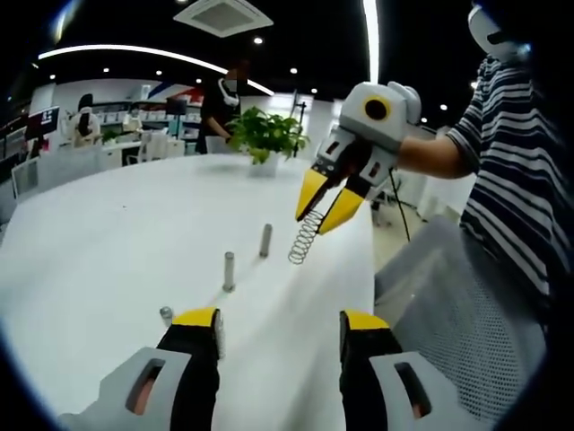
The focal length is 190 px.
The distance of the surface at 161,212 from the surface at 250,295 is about 316 mm.
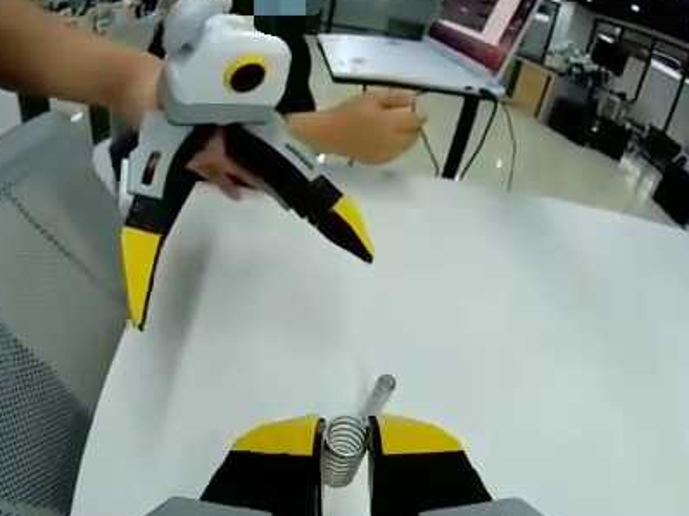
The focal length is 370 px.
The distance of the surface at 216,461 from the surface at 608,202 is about 3747 mm.
